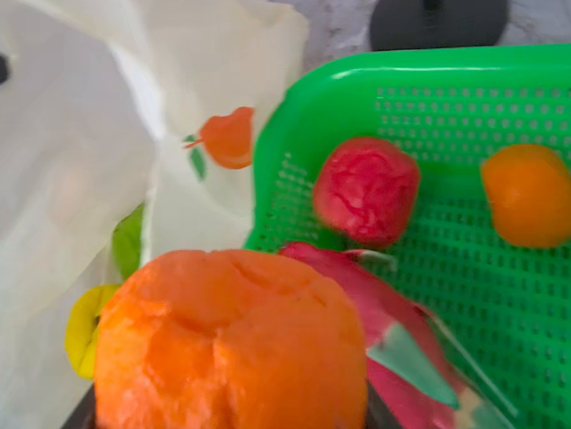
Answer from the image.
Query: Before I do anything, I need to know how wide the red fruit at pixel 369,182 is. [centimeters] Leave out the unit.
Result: 6.3
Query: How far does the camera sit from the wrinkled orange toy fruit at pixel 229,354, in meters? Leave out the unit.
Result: 0.071
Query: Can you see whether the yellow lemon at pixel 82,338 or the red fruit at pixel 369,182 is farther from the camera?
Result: yellow lemon
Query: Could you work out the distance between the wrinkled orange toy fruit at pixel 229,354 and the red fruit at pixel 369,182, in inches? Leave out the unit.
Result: 8.6
